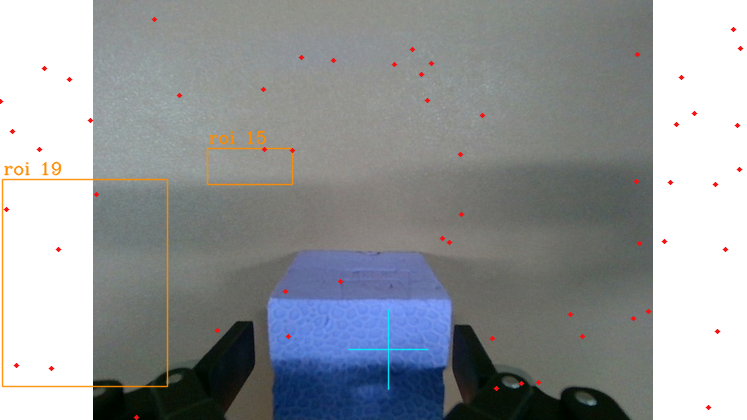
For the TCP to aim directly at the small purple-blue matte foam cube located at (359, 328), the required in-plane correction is 5 mm to the right and 31 mm up.
